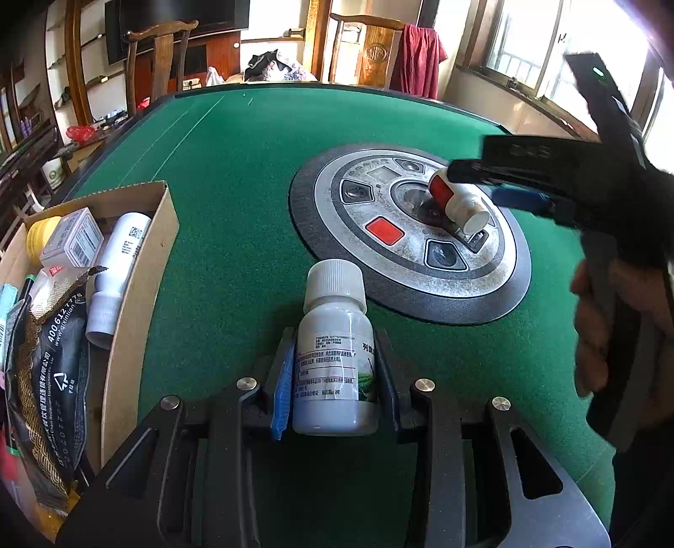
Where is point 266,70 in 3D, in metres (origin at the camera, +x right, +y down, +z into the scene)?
(-0.436, -1.324, 1.247)

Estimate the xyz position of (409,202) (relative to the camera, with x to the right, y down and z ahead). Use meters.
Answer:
(0.064, -0.063, 0.210)

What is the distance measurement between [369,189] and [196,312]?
6.51 inches

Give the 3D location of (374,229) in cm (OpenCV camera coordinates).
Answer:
(2.9, -3.4, 18.4)

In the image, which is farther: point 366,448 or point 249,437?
point 366,448

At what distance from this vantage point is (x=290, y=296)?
0.15 m

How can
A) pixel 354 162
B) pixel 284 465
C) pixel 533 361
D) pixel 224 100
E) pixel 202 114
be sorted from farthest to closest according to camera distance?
pixel 224 100 > pixel 202 114 > pixel 354 162 > pixel 533 361 > pixel 284 465

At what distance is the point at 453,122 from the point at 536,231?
1.016 ft

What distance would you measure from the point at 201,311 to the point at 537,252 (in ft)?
0.96

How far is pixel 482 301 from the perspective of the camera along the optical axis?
0.16 metres

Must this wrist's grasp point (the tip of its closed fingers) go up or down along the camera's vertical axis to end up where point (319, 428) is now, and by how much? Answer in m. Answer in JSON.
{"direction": "down", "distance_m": 0.019}

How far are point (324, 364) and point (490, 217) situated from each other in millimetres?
223

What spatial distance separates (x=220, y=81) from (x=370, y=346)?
1.91m

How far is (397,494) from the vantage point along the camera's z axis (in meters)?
0.09

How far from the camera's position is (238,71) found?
57.47 inches

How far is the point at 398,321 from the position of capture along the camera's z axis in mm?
144

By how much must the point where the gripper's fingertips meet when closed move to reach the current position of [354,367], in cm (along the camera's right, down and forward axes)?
(0.8, -0.1, -4.0)

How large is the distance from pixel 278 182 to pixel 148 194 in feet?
0.36

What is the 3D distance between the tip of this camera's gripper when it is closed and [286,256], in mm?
64

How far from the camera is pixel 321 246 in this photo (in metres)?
0.17

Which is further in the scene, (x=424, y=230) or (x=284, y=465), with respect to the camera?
(x=424, y=230)

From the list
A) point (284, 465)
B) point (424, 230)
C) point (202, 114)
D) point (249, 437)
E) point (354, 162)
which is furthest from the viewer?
point (202, 114)

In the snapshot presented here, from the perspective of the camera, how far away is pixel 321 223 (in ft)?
0.60

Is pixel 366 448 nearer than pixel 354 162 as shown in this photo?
Yes

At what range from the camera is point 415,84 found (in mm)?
877

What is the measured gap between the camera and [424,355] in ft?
0.43

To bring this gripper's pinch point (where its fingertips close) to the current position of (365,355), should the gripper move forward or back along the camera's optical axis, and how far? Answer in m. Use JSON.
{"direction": "back", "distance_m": 0.034}
